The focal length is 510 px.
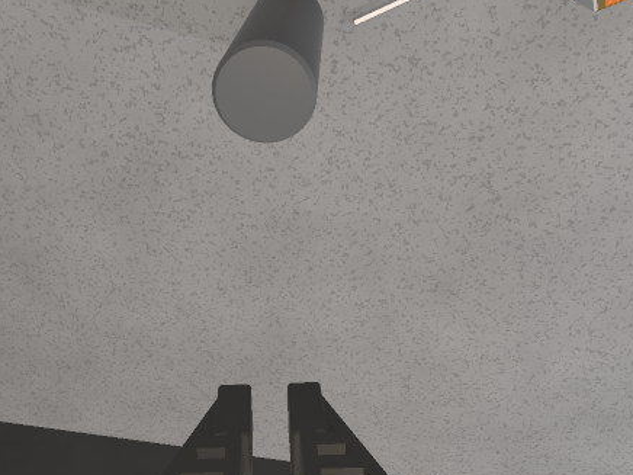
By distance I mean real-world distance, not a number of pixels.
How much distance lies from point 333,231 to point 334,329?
0.259 feet

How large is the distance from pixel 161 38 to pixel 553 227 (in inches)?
8.78

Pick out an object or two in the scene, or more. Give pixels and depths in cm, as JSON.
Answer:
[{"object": "cylinder", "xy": [272, 67], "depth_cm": 14.8}]

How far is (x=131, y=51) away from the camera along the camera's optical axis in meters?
0.233

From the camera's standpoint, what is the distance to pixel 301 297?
322mm

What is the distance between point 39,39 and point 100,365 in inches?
9.51

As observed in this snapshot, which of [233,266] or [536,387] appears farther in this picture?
[536,387]

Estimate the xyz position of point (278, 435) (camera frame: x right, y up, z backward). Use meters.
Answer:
(-0.032, -0.161, -0.413)

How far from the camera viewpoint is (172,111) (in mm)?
250

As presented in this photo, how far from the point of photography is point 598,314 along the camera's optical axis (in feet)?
1.048

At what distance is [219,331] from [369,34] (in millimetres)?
214

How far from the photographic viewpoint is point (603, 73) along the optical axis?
0.772 ft

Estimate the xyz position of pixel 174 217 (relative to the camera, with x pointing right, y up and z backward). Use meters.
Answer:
(-0.083, 0.012, -0.288)

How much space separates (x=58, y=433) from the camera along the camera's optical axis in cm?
58.4

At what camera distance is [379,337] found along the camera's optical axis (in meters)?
0.340

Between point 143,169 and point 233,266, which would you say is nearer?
point 143,169

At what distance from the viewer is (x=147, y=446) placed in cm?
58.7
